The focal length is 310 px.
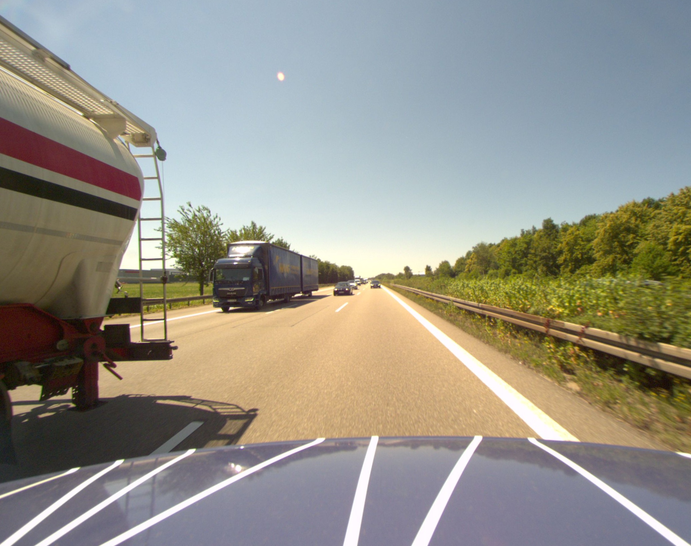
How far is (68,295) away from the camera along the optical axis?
342 centimetres

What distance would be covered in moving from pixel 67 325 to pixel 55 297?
23.1 inches

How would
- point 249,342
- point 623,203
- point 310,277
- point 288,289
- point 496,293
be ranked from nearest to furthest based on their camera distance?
1. point 496,293
2. point 249,342
3. point 288,289
4. point 310,277
5. point 623,203

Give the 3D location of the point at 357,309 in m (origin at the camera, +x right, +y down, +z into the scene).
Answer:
(0.73, 2.04, 16.53)

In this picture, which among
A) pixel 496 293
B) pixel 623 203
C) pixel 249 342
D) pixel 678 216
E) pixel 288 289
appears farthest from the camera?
pixel 623 203

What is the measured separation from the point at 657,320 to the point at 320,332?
8.15 metres

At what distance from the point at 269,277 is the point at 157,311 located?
1485 cm

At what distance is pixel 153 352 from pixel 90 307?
3.98 feet

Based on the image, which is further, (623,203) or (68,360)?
(623,203)

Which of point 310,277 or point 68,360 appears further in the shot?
point 310,277

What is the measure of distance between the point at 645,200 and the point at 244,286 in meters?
60.0

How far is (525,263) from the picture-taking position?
229 ft

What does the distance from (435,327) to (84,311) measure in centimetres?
855

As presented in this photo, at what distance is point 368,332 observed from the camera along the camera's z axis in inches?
378

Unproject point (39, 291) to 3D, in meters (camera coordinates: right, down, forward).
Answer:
(-2.78, 0.18, 3.10)

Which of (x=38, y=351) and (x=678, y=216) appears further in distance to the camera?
(x=678, y=216)

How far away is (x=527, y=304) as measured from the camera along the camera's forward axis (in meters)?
6.50

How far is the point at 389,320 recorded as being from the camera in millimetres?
11941

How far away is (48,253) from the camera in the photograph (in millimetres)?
3011

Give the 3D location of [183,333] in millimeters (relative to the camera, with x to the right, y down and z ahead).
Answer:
(-5581, 2120, 11240)

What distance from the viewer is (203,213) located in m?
34.4

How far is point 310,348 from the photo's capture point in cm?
756

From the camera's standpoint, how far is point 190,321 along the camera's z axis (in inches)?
564
